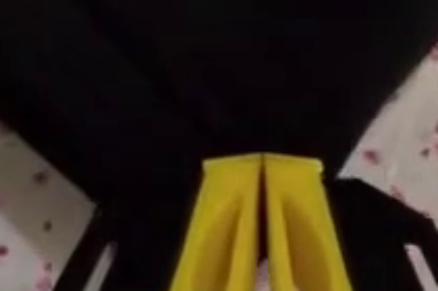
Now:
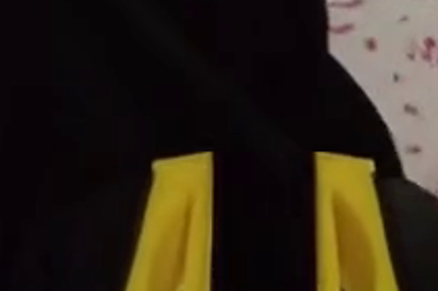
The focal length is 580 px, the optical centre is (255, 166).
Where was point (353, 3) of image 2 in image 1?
out of view
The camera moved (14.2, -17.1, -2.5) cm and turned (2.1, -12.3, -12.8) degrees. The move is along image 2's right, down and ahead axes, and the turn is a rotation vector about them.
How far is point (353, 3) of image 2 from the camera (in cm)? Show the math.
Same point in image 1: out of view, so can't triangulate
Depth by eye ≈ 31.5 cm
